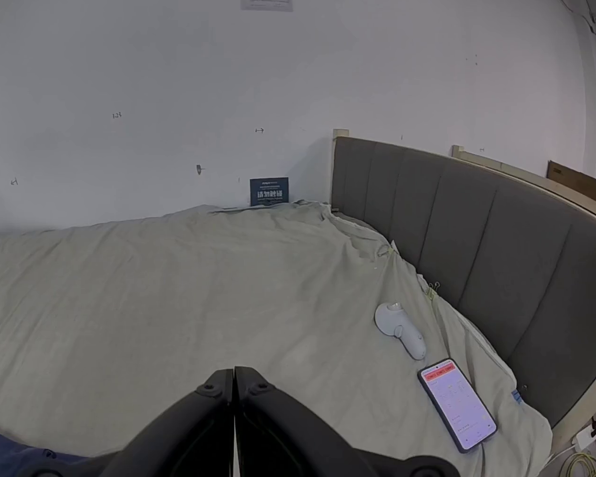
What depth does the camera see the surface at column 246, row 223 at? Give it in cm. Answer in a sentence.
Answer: The camera sees the surface at column 246, row 223 at a depth of 93.1 cm.
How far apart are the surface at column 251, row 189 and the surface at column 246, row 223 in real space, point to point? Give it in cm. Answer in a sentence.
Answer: The real-world distance between the surface at column 251, row 189 and the surface at column 246, row 223 is approximately 30.4 cm.
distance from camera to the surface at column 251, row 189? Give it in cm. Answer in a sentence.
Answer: The surface at column 251, row 189 lies at roughly 118.1 cm from the camera.
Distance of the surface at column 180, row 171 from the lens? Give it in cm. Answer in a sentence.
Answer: The range from the camera to the surface at column 180, row 171 is 105.3 cm.
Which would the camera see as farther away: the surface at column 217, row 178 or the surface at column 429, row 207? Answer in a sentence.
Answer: Given the surface at column 217, row 178 and the surface at column 429, row 207, the farther one from the lens is the surface at column 217, row 178.
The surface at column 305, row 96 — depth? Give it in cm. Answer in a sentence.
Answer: From where the picture was taken, the surface at column 305, row 96 is about 108.7 cm away.
